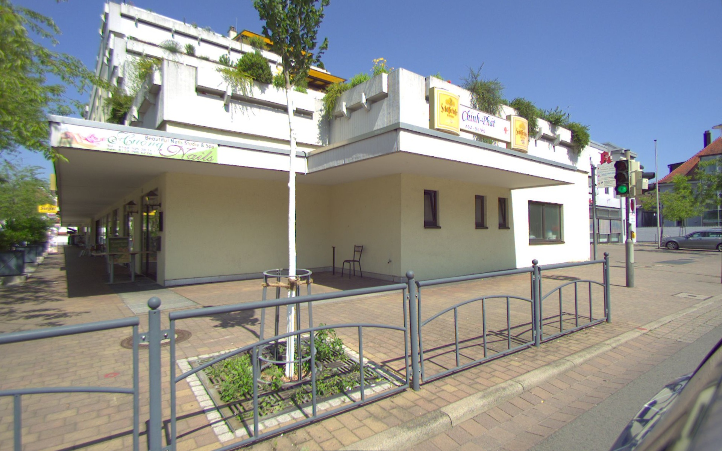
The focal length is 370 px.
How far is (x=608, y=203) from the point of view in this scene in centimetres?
3560

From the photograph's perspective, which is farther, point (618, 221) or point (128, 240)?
point (618, 221)

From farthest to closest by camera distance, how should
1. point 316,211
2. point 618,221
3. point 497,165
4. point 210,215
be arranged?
point 618,221 > point 316,211 > point 210,215 > point 497,165

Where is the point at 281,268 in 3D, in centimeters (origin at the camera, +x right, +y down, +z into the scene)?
(-215, 132, 1073)

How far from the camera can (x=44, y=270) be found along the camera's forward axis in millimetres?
14066

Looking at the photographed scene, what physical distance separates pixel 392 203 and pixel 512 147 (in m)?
3.17

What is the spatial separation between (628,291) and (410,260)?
4.75 m

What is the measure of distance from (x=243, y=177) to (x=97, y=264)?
422 inches

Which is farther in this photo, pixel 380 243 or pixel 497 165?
pixel 380 243

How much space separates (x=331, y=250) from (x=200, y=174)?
4.39 m

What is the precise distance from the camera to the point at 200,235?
9366mm

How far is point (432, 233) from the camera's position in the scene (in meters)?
10.1

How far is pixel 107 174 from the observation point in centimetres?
929

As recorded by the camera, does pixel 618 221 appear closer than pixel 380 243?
No

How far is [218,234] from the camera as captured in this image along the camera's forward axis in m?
9.65

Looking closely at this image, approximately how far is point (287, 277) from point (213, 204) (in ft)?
8.82

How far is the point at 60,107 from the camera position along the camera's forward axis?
630 cm

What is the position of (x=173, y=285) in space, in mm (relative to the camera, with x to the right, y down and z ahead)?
(-4367, 1483, 8931)

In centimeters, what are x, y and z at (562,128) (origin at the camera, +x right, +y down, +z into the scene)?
(809, -350, 1463)

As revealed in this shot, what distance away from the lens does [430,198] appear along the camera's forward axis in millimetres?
10379

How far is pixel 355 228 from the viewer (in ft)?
35.7

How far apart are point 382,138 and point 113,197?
1297cm

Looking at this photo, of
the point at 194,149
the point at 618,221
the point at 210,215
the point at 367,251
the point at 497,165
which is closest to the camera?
the point at 194,149
